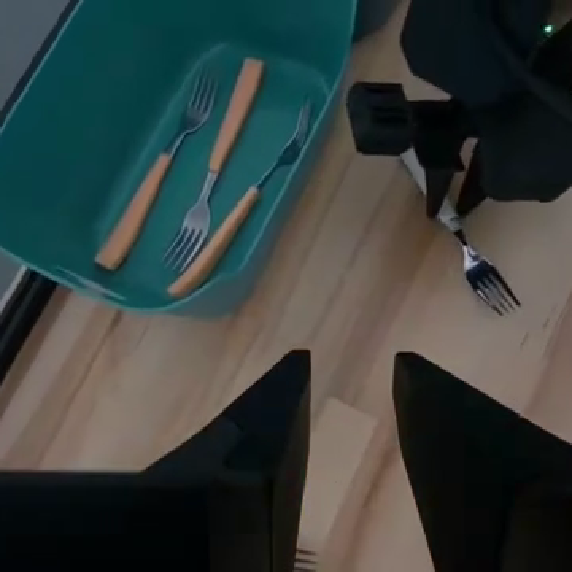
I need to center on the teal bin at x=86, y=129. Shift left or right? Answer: left
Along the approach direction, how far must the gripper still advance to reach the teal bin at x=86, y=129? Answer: 0.319 metres
